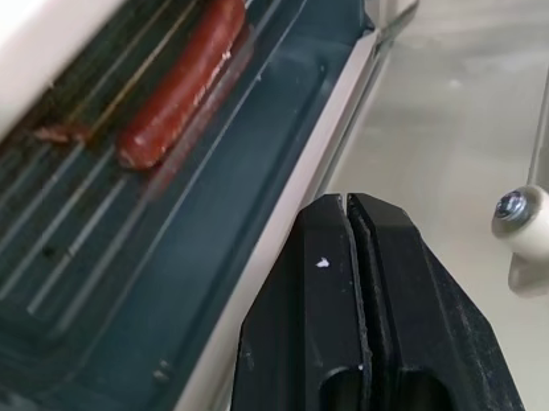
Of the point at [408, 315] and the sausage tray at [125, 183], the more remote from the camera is the sausage tray at [125, 183].
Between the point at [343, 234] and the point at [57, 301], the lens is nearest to the point at [343, 234].
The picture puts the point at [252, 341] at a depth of 2.6 inches.
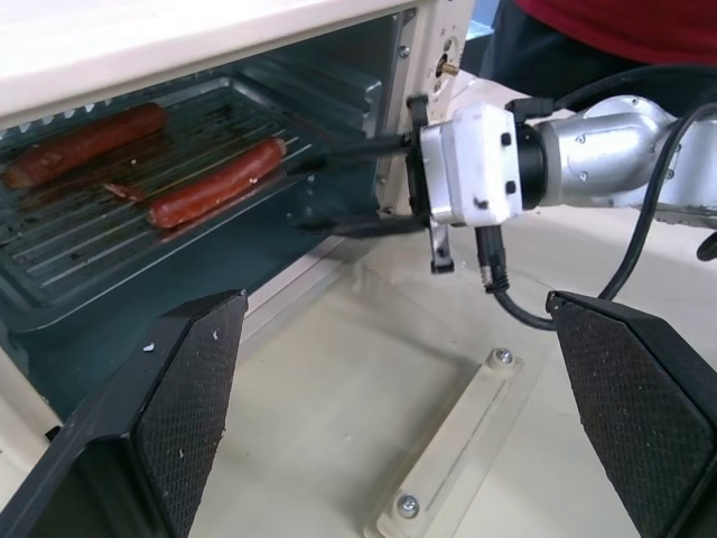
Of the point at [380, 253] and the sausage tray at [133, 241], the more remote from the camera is the point at [380, 253].
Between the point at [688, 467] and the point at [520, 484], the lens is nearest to the point at [688, 467].
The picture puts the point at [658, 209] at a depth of 9.2 inches.
